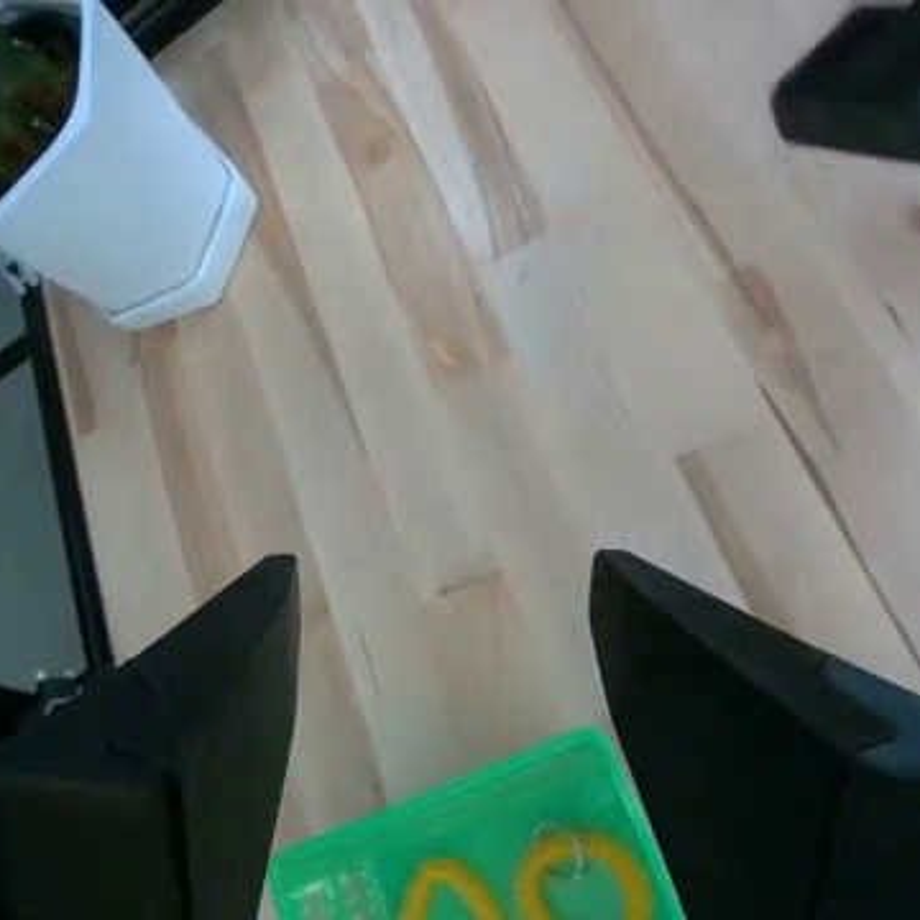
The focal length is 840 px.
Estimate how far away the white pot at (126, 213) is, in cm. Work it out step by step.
Actual size ≈ 11.9 cm
Edge pixels: (33, 270), (140, 55)
Apparent size = √((140 - 33)² + (270 - 55)²) = 240 px
Depth = focal length × actual size / apparent size = 840 × 11.9 / 240 = 41.6 cm
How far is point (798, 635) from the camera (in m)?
0.318
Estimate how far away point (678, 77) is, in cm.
39.0
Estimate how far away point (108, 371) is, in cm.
52.3
